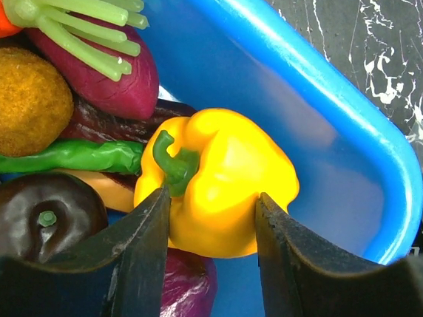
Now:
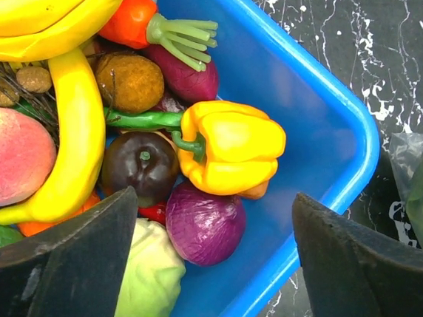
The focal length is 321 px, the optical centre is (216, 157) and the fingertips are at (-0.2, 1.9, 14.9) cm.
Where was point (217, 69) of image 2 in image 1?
[155, 60]
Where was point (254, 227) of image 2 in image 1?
[227, 294]
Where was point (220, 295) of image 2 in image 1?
out of view
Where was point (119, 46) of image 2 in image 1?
out of view
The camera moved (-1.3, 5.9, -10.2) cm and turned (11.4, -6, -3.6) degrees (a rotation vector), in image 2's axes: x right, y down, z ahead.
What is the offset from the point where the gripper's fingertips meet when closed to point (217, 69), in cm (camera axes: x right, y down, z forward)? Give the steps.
Match in image 1: (155, 60)
Lens distortion: small
Without the rotation = (155, 60) rotated by (-11.4, 6, 3.6) degrees = (195, 125)
Shift in y = 125 - 69 = 56 px
Pixels from centre = 125 - 157 = -32 px
Depth = (focal length * move down - pixels from centre * move ahead) / shift = (321 * 5.9 - (-32) * (-10.2)) / 56 = (1893.9 - 326.4) / 56 = 1567.5 / 56 = 28.0 cm
Right of the camera = (x - centre x) * depth / focal length = (217 - 216) * 28.0 / 321 = 0.1 cm
Down from the camera = (y - centre y) * depth / focal length = (69 - 157) * 28.0 / 321 = -7.7 cm
From the fingertips = (right, down, depth) - fingertips = (0.1, -7.7, 28.0) - (-0.2, 1.9, 14.9) = (0.3, -9.6, 13.1) cm
Between the fingers? no
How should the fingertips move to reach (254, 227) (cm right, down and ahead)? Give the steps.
Match in image 1: (227, 294)
Lens distortion: small
Without the rotation = (227, 294) rotated by (-11.4, 6, 3.6) degrees = (252, 381)
Shift in y = 381 - 227 = 154 px
Pixels from centre = 381 - 157 = 224 px
Depth = (focal length * move down - pixels from centre * move ahead) / shift = (321 * 5.9 - 224 * (-10.2)) / 154 = (1893.9 - (-2284.8)) / 154 = 4178.7 / 154 = 27.1 cm
Right of the camera = (x - centre x) * depth / focal length = (254 - 216) * 27.1 / 321 = 3.2 cm
Down from the camera = (y - centre y) * depth / focal length = (227 - 157) * 27.1 / 321 = 5.9 cm
From the fingertips = (right, down, depth) - fingertips = (3.2, 5.9, 27.1) - (-0.2, 1.9, 14.9) = (3.4, 4.0, 12.2) cm
Between the fingers? no
